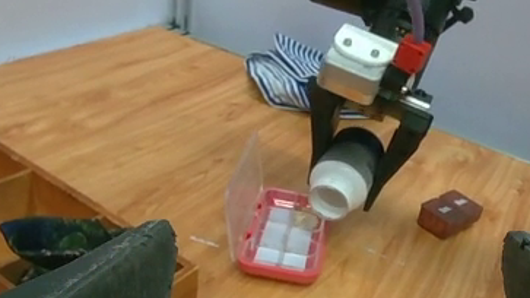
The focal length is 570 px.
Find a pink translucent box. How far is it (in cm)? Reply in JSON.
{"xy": [275, 230], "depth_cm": 50.0}
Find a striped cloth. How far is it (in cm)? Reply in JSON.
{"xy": [281, 69], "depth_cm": 77.6}
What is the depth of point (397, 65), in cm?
37.2
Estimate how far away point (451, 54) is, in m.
0.811
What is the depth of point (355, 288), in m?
0.461
